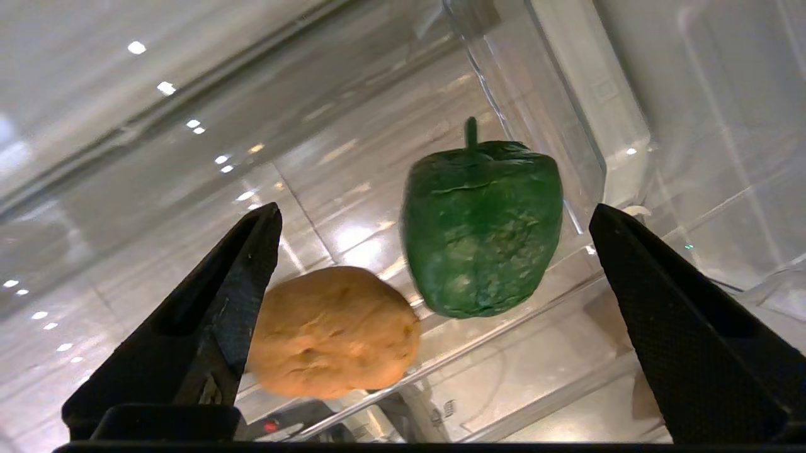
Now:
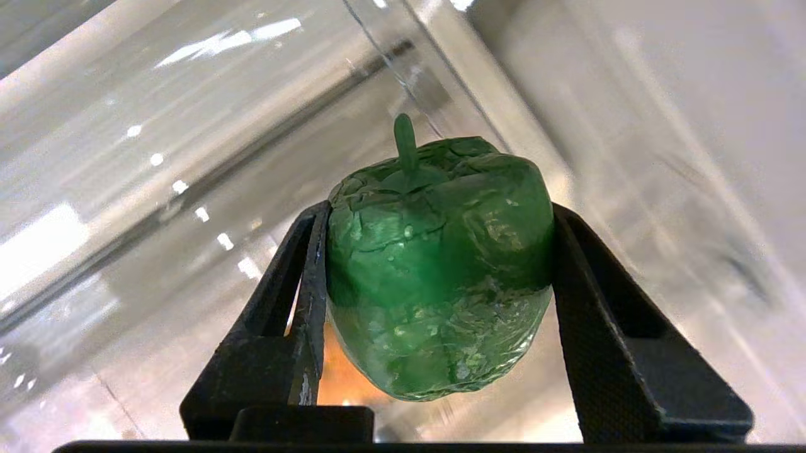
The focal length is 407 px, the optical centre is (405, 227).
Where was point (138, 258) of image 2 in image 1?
[104, 185]
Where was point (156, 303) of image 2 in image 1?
[126, 239]
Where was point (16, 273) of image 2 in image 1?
out of view
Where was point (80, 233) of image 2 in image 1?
[22, 151]
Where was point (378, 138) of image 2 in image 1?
[402, 65]
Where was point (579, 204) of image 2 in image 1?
[658, 183]
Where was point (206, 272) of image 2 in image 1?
[185, 209]
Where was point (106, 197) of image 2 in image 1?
[53, 108]
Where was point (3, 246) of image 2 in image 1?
out of view
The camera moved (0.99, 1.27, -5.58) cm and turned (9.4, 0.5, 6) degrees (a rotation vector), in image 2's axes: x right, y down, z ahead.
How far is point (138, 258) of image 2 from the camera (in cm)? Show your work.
Same point in image 1: (104, 185)
Lens distortion: small
Without the rotation = (104, 185) rotated by (-9.4, -0.5, -6) degrees = (98, 284)
Disparity in x = 98 - 138 = -40 px
Pixels from centre = 98 - 405 = -307 px
Depth = (focal length * move right - pixels from centre * move ahead) / disparity = (407 * 0.99 - (-307) * (-5.58)) / (-40) = (402.93 - 1713.06) / (-40) = -1310.13 / (-40) = 32.8 cm
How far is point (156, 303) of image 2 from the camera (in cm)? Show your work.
Same point in image 1: (126, 239)
Lens distortion: small
Without the rotation = (126, 239) rotated by (-9.4, -0.5, -6) degrees = (120, 337)
Disparity in x = 120 - 156 = -36 px
Pixels from centre = 120 - 405 = -285 px
Depth = (focal length * move right - pixels from centre * move ahead) / disparity = (407 * 0.99 - (-285) * (-5.58)) / (-36) = (402.93 - 1590.3) / (-36) = -1187.37 / (-36) = 33.0 cm
